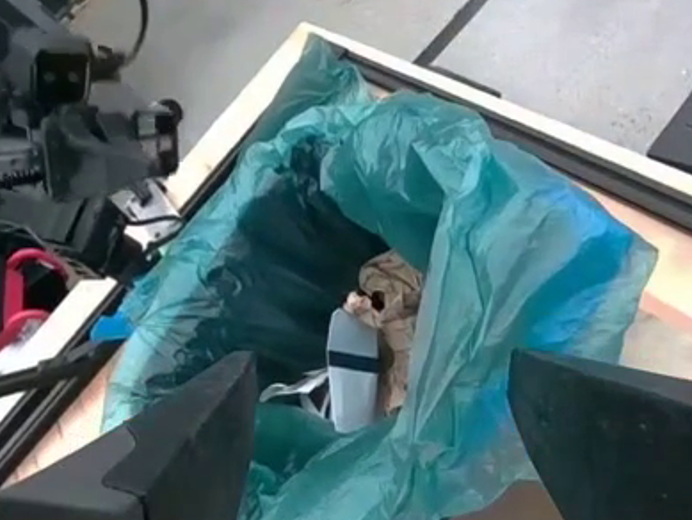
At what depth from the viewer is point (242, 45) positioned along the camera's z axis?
102.21 inches

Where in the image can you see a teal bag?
[504,287]

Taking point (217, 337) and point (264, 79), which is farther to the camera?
point (264, 79)

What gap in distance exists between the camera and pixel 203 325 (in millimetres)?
332

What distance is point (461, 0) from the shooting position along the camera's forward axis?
193.5cm

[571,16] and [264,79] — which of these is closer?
[264,79]

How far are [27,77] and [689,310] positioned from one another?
0.491 m

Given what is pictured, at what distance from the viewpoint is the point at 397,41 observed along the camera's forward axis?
6.607 ft

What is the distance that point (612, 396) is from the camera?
7.6cm

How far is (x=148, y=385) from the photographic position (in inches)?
12.36

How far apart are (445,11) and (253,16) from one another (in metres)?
1.088

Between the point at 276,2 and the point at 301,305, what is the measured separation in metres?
2.562

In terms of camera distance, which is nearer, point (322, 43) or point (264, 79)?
point (322, 43)

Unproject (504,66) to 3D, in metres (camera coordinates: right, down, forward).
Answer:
(0.459, -0.561, 1.694)

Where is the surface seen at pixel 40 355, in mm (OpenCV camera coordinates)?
(-447, 139, 816)

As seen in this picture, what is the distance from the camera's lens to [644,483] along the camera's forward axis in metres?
0.069

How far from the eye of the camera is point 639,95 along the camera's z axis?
55.57 inches

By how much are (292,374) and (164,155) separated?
0.230 m
